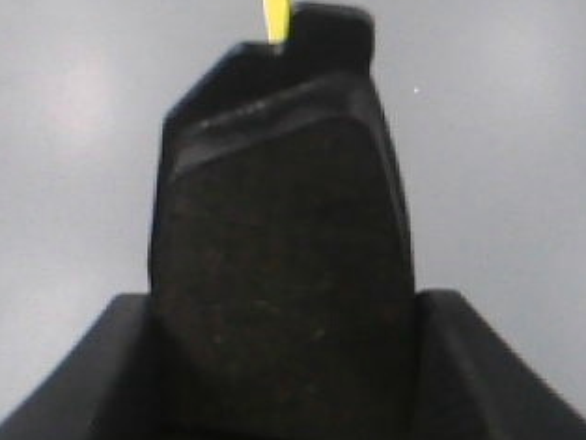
> How far away does pixel (458,194) sit from the point where this was shot? In m, please.
That's 1.60 m.
> Pixel (458,194) from pixel (532,49), distance? In m, please.
I get 0.50 m.
> Which is nearer to the camera, would you say: pixel (521,347) or pixel (532,49)?
It looks like pixel (521,347) is nearer.
